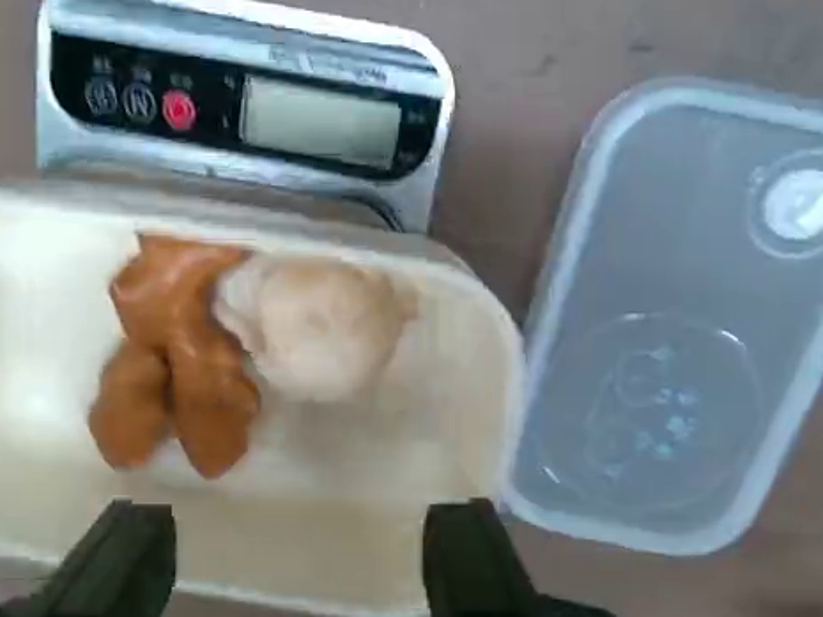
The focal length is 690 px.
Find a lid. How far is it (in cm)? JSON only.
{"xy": [728, 216], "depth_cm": 25.2}
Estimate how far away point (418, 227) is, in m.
0.25
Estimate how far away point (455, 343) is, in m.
0.21
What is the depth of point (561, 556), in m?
0.31
